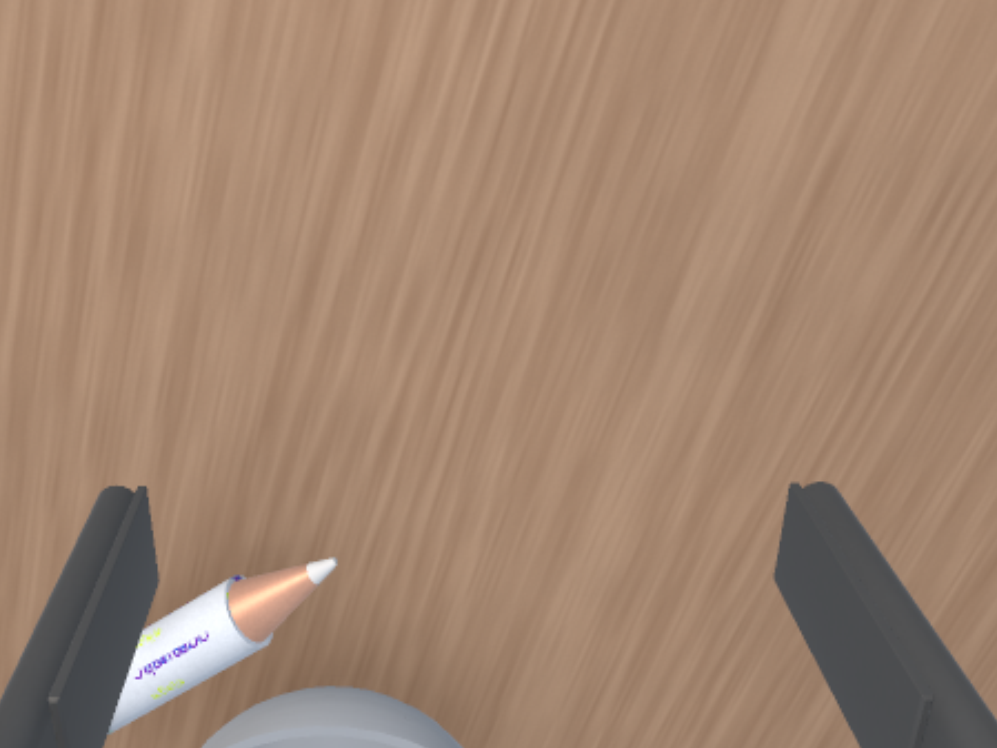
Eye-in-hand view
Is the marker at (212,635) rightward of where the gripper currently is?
No.
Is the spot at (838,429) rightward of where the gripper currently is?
Yes.
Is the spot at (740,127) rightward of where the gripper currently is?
Yes.
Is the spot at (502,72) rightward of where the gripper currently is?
Yes.
